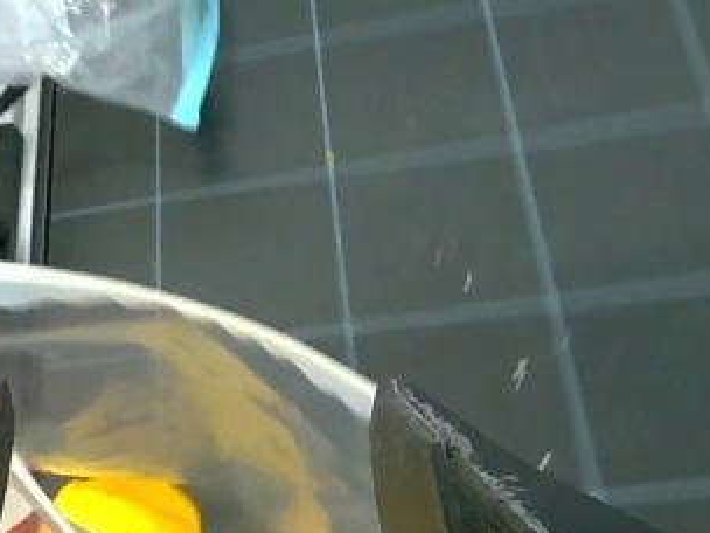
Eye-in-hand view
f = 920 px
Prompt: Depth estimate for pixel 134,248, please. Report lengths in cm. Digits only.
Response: 55

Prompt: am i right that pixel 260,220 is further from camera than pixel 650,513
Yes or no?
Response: yes

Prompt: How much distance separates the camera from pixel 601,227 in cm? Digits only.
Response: 52

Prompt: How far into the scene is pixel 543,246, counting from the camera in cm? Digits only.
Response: 52

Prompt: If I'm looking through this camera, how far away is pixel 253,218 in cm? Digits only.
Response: 55

